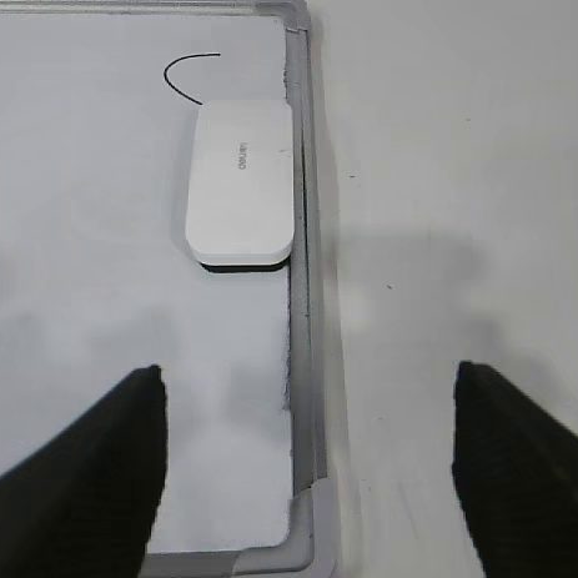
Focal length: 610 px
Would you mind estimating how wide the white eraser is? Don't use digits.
Six centimetres
